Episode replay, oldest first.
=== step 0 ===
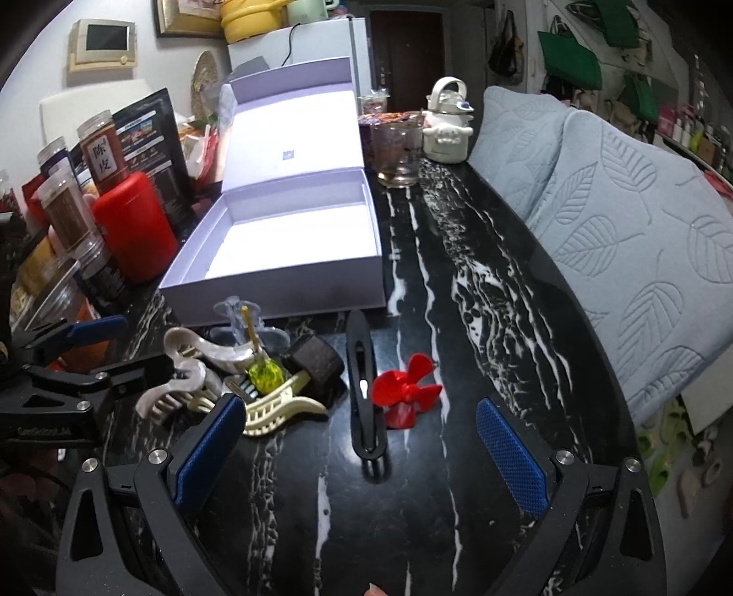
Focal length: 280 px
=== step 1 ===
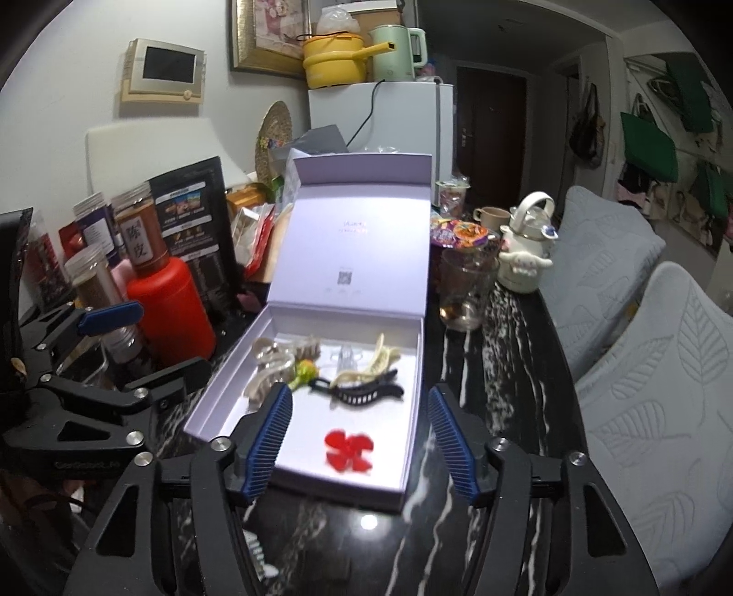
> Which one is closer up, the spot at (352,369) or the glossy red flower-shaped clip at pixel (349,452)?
The glossy red flower-shaped clip at pixel (349,452).
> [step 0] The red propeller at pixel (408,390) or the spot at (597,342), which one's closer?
The red propeller at pixel (408,390).
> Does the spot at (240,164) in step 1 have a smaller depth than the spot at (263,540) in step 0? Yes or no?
No.
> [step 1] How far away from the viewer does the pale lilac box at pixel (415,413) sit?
~24.8 centimeters.
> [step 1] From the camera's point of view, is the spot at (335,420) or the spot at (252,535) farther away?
The spot at (335,420).
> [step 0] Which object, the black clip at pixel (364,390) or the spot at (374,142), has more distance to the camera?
The spot at (374,142).
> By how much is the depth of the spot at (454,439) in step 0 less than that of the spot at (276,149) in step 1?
38.0 centimeters.
